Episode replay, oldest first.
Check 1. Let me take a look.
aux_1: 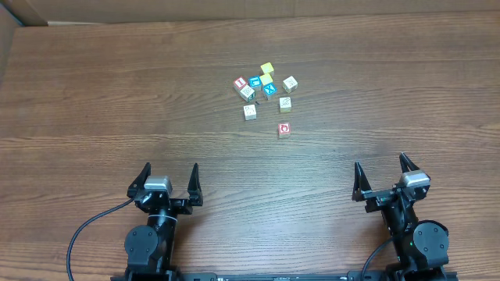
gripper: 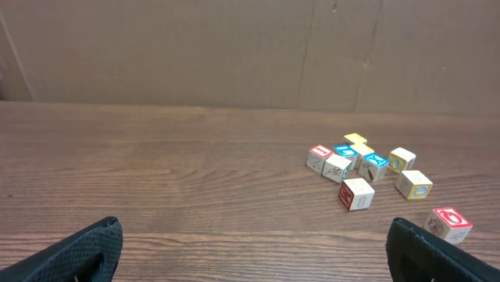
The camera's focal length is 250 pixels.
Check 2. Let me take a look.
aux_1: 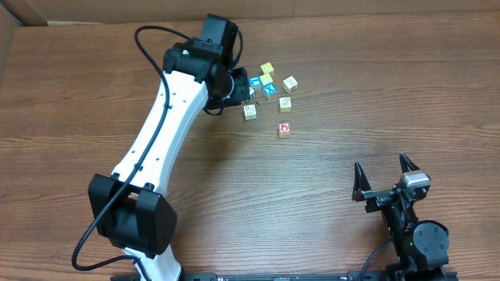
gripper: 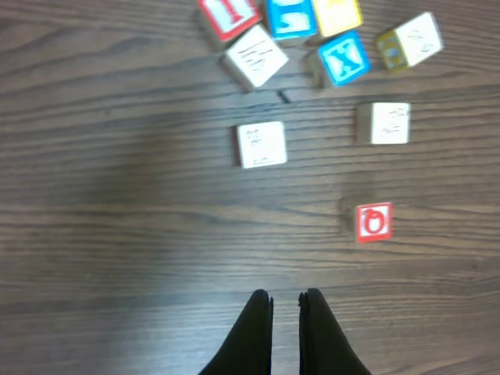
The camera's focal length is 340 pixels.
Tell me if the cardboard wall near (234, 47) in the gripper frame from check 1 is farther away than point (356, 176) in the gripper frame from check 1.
Yep.
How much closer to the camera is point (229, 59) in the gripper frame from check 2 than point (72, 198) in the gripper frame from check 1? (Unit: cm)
10.1 centimeters.
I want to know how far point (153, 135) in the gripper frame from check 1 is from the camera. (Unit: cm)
48.2 centimeters.
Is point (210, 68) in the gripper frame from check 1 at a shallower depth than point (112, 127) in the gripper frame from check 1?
Nope.
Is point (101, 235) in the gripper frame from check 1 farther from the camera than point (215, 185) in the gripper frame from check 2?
Nope.
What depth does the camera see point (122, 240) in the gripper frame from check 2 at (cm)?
26.2 centimeters.
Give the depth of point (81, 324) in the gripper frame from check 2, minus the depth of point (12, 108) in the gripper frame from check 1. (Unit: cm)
-28.5 centimeters.
